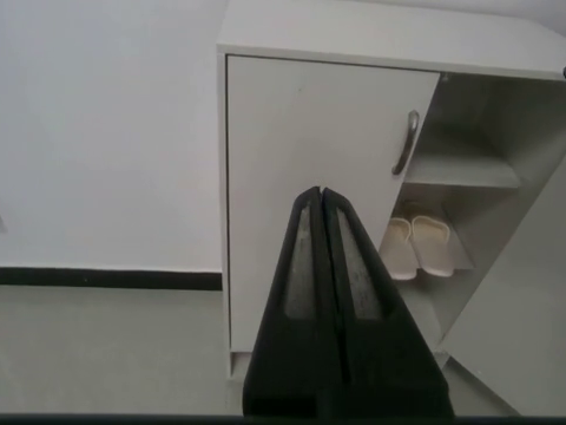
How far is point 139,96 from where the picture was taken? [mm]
It's about 761 mm away.

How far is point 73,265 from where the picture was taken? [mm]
It's about 1057 mm away.

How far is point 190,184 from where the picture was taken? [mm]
It's about 900 mm away.

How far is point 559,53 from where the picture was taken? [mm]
It's about 525 mm away.

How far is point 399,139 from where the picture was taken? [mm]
It's about 505 mm away.

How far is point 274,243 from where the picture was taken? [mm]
It's about 610 mm away.

